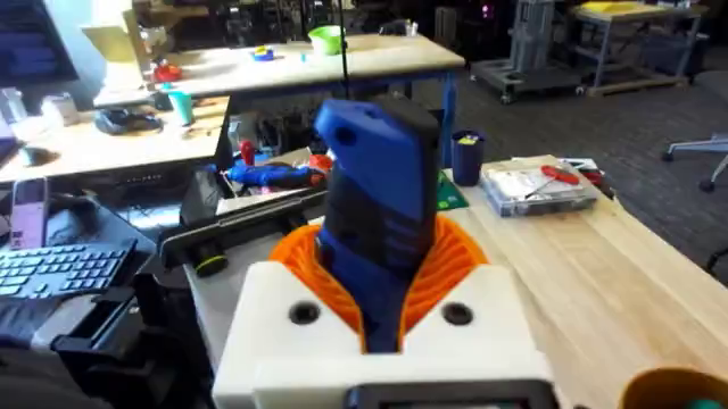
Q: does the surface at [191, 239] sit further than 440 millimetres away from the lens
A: No.
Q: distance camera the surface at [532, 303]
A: ~57.4 centimetres.
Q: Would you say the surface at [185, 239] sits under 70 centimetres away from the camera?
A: Yes.
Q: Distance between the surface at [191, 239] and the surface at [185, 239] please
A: ~0.4 centimetres.
